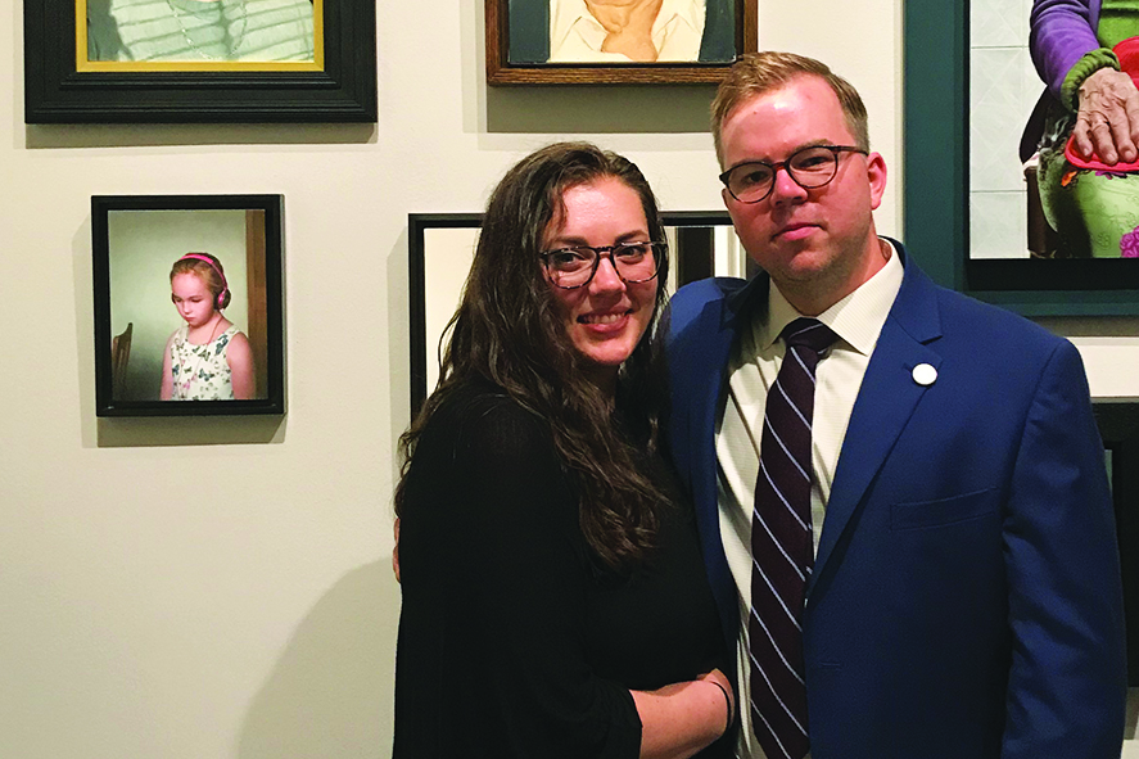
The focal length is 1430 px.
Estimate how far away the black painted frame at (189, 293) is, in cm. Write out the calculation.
Edges: (189, 195), (189, 416)
Physical span ≈ 29.2 cm
Apparent span = 416 - 195 = 221 px
Distance from the camera = focal length * physical span / apparent span = 1430 * 29.2 / 221 = 188.9 cm
